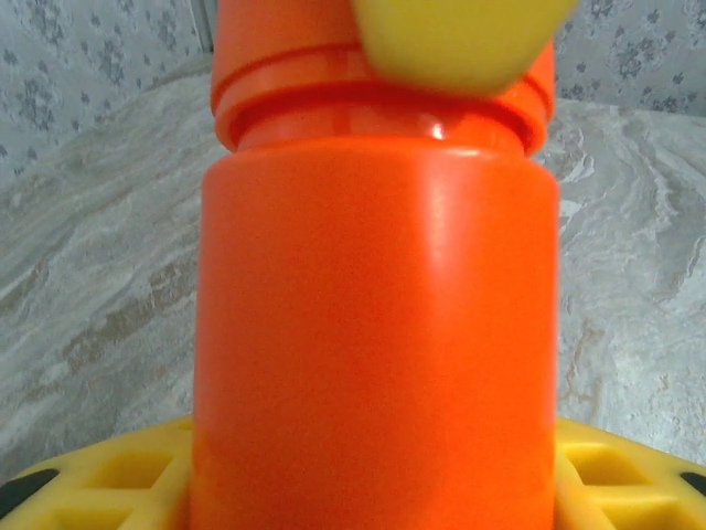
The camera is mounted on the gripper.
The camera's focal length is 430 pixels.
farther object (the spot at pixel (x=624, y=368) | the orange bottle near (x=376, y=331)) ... the spot at pixel (x=624, y=368)
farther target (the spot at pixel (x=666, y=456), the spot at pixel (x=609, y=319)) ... the spot at pixel (x=609, y=319)
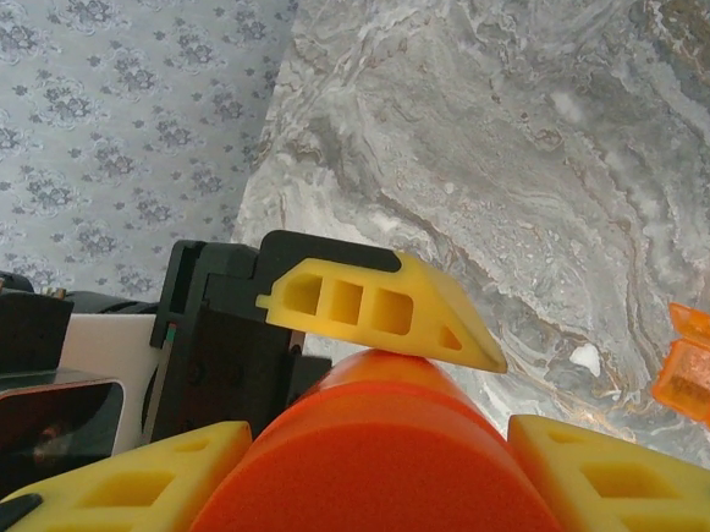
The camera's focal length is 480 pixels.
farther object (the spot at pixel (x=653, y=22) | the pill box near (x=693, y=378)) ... the spot at pixel (x=653, y=22)
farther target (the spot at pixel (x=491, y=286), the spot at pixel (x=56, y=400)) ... the spot at pixel (x=491, y=286)
